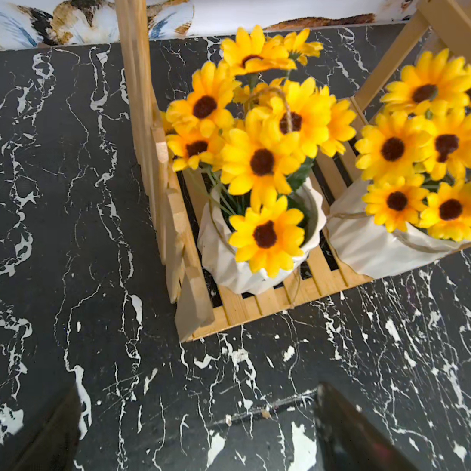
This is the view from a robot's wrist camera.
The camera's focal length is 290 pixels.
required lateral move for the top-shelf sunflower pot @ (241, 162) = right
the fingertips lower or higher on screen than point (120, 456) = higher
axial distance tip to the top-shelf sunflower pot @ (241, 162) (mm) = 62
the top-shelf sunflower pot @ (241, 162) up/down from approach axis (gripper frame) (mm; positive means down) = -58
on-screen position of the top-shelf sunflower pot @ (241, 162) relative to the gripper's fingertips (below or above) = above
